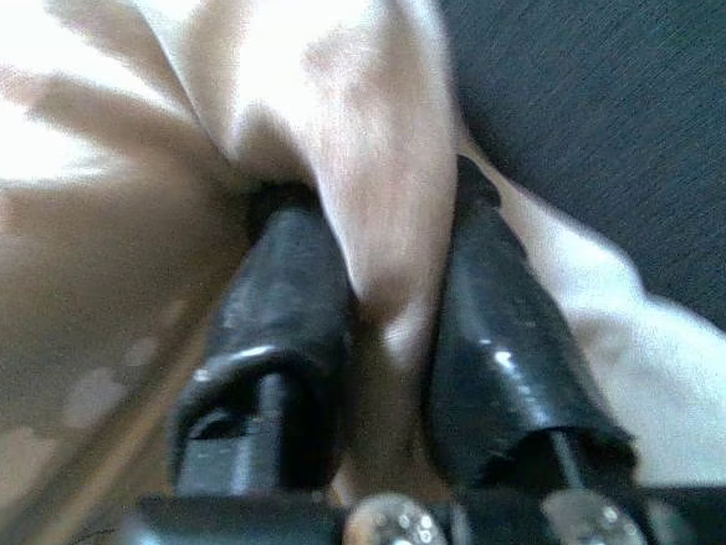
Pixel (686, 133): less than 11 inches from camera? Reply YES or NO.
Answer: YES.
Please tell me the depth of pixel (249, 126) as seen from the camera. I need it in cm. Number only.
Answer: 6.4
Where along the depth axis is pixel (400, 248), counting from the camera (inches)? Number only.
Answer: 2.2
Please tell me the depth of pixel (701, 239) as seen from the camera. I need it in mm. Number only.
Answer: 114
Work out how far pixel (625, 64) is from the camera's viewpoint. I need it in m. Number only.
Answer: 0.119
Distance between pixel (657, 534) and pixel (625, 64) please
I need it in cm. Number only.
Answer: 10.7
